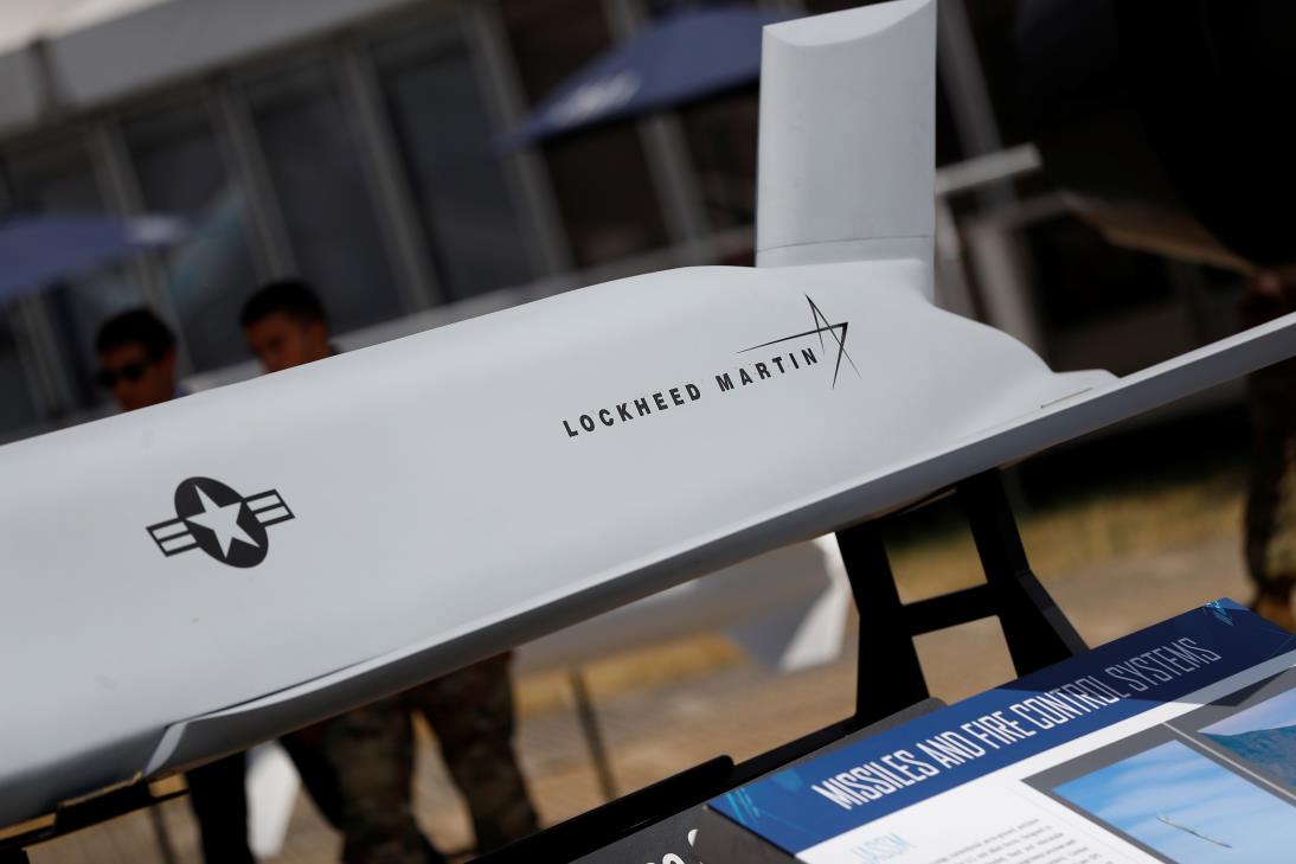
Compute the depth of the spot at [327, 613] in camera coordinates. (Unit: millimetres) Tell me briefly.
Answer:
The distance from the camera to the spot at [327, 613] is 3187 mm.
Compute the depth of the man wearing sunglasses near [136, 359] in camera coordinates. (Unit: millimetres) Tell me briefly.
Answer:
The distance from the camera to the man wearing sunglasses near [136, 359] is 4639 mm.
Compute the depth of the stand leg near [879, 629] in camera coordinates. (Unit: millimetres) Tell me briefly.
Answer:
The distance from the camera to the stand leg near [879, 629] is 3607 mm.
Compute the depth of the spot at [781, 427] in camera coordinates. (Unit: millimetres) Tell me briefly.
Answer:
The distance from the camera to the spot at [781, 427] is 3449 mm.
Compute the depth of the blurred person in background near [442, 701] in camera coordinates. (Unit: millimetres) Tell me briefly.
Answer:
The distance from the camera to the blurred person in background near [442, 701] is 4772 mm.
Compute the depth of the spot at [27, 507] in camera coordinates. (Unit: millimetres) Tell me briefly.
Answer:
The distance from the camera to the spot at [27, 507] is 3148 mm.
